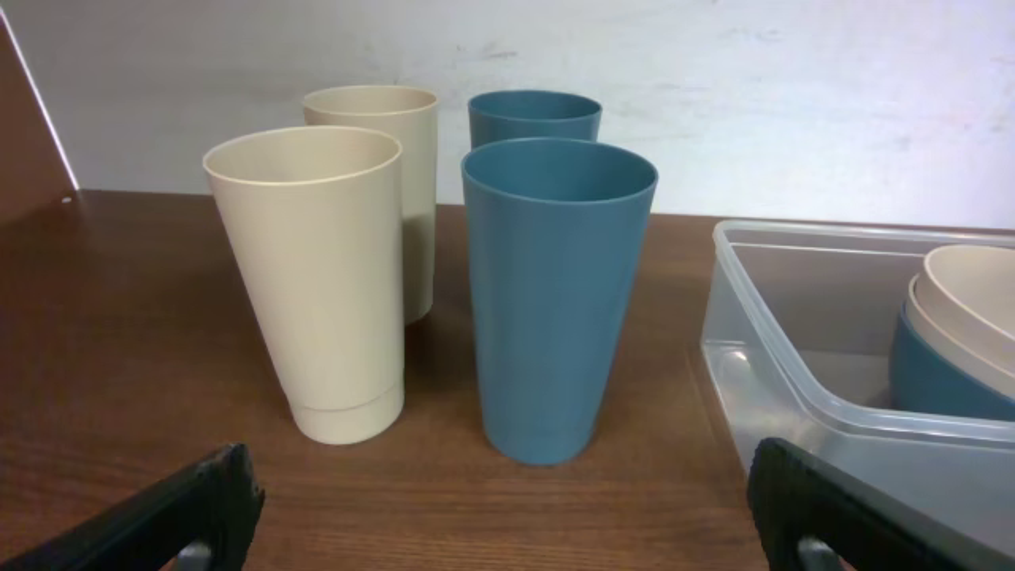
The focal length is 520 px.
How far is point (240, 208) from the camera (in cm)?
21.8
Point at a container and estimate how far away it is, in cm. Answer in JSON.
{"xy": [809, 279], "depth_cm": 36.4}
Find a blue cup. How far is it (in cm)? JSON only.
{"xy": [562, 335], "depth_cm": 23.9}
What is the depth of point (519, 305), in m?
0.234
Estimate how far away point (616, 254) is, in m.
0.220
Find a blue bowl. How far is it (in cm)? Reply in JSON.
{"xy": [936, 389], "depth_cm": 28.6}
